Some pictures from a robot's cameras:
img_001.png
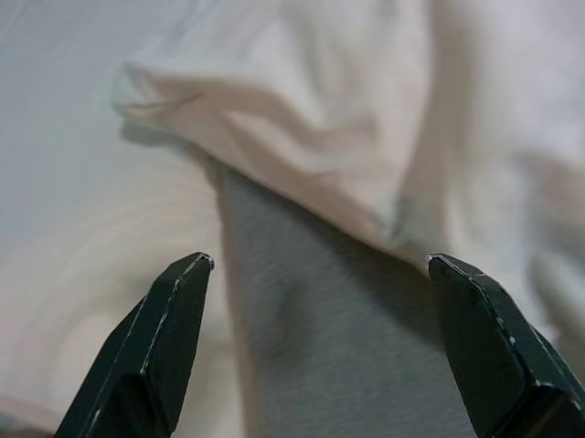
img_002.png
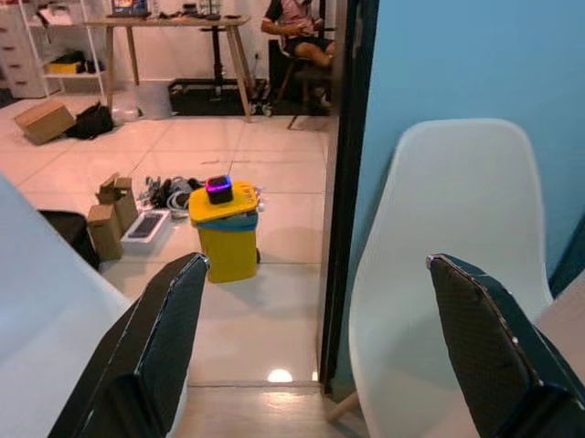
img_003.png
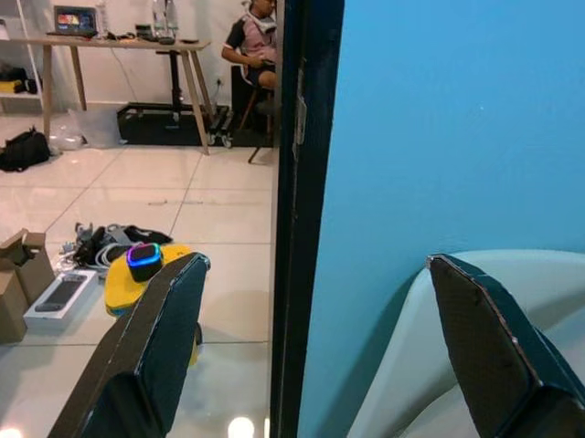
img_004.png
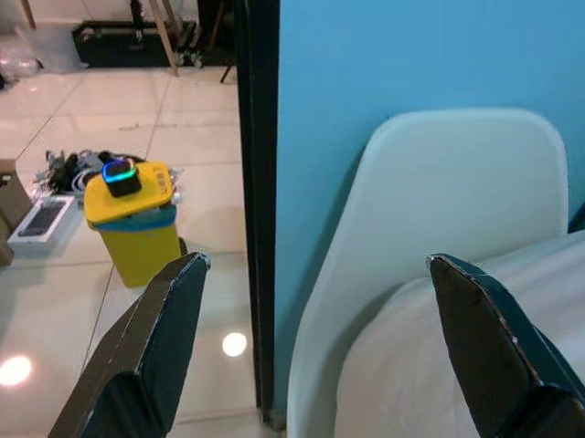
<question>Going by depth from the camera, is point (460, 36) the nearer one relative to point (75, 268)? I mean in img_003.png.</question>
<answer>yes</answer>
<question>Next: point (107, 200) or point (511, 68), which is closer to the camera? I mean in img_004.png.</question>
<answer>point (511, 68)</answer>
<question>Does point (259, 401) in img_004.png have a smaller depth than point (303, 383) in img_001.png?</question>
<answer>no</answer>
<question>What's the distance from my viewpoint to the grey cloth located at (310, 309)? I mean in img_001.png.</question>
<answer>23.4 centimeters</answer>
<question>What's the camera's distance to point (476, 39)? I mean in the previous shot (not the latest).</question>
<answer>27.0 centimeters</answer>
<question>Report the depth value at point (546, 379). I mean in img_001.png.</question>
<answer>6.6 centimeters</answer>
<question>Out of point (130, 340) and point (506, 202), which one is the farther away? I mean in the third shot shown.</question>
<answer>point (506, 202)</answer>
